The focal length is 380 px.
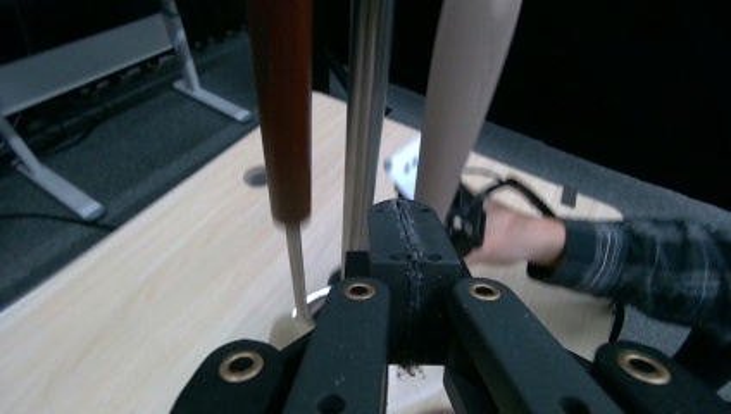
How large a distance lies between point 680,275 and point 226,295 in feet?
1.560

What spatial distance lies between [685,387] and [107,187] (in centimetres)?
175.1

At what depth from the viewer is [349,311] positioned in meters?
0.065

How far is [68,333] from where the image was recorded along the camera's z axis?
40.1 cm

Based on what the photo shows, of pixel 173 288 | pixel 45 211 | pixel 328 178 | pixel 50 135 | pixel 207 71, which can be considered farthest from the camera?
pixel 207 71

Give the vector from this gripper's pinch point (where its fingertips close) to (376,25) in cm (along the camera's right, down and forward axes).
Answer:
(-0.5, -8.3, 4.1)

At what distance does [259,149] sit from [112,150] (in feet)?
4.342

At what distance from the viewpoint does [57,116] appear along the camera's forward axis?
1707 millimetres

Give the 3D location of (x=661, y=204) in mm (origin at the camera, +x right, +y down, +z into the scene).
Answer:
(1204, -12, 1513)

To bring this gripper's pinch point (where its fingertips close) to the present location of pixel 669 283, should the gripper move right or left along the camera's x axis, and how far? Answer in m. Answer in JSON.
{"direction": "right", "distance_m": 0.282}

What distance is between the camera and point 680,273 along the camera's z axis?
35.3cm

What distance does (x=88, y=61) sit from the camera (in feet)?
4.784

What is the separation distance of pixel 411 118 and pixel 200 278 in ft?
4.687

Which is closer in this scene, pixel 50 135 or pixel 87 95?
pixel 50 135

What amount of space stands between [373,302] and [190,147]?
1.763 m

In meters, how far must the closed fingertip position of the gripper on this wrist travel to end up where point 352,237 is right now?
0.142

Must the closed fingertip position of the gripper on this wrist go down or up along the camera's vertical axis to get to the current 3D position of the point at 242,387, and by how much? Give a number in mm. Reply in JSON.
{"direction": "down", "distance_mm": 18}

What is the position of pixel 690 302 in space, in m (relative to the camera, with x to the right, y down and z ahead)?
(0.312, 0.092, 0.357)

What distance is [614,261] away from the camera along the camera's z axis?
0.358 m

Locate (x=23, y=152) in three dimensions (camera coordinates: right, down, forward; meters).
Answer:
(-1.251, -0.199, 1.357)

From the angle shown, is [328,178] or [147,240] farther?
[328,178]

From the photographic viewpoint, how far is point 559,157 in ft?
5.431

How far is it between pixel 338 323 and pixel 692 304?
0.441 meters

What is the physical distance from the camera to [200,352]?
15.66 inches

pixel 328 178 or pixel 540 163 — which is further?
pixel 540 163

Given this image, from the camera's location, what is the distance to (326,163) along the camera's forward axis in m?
0.615

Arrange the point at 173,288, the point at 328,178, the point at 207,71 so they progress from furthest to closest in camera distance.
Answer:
1. the point at 207,71
2. the point at 328,178
3. the point at 173,288
